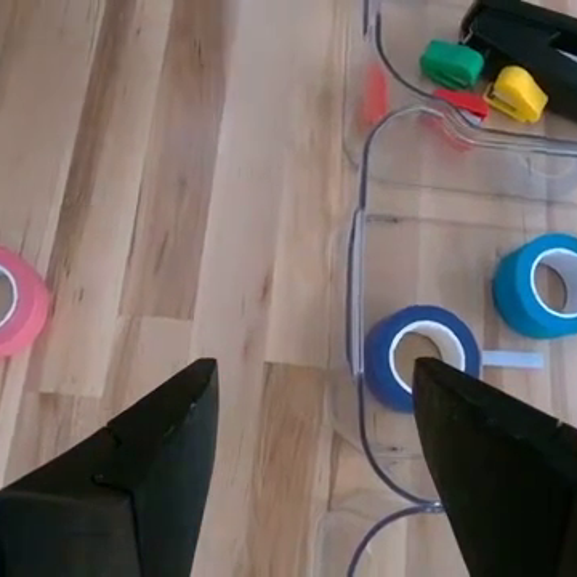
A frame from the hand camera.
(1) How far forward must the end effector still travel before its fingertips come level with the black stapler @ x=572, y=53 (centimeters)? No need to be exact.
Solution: 30cm.
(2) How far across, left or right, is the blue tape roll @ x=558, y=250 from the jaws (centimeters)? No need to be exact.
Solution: 16cm right.
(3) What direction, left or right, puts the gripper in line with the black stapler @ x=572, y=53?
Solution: Right.
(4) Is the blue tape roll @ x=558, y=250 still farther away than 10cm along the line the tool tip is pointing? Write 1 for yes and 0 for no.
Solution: 1
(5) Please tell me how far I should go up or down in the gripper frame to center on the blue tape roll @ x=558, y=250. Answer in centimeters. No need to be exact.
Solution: 3cm down.
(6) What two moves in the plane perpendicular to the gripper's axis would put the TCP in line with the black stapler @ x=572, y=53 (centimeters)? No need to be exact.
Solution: 20cm right; 8cm up.
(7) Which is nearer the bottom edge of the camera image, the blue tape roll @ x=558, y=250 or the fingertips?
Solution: The fingertips.
